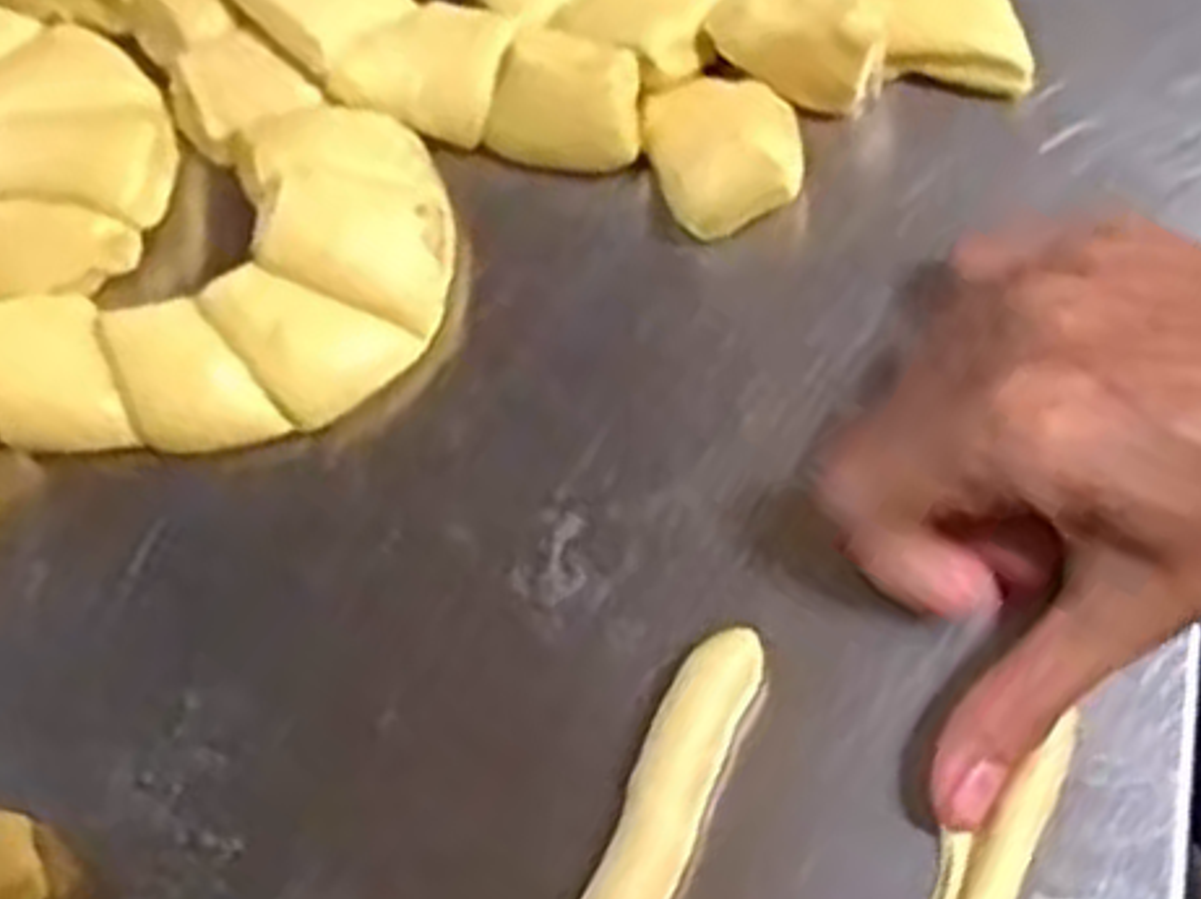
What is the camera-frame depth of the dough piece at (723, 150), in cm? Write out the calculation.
Opposite edges: (712, 76), (712, 244)
Real span across the line of sight: about 4.1 cm
Apparent span = 244 - 76 = 168 px
Focal length: about 1720 px
Depth = focal length * real span / apparent span = 1720 * 4.1 / 168 = 42.0 cm
